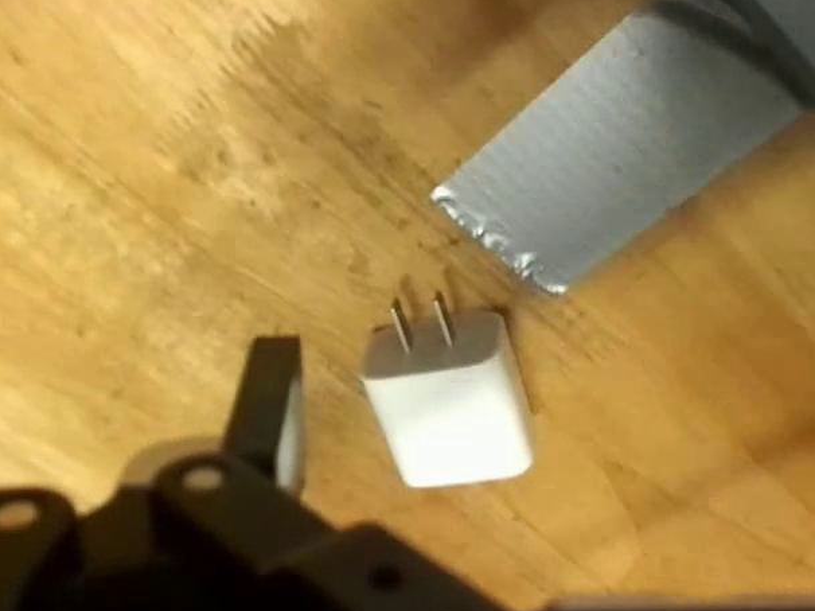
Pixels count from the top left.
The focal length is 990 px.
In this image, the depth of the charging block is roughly 281mm.
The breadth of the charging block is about 44mm.
